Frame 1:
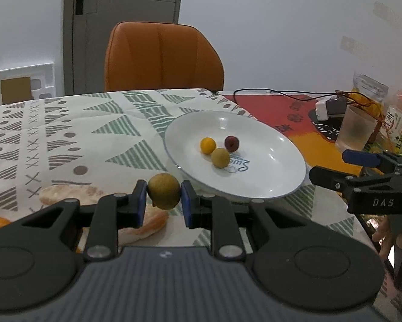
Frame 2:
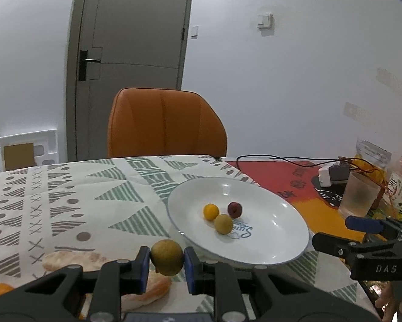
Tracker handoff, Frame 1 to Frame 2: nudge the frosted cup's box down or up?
Down.

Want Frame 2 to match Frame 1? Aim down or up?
Down.

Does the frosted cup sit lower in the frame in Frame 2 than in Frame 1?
Yes.

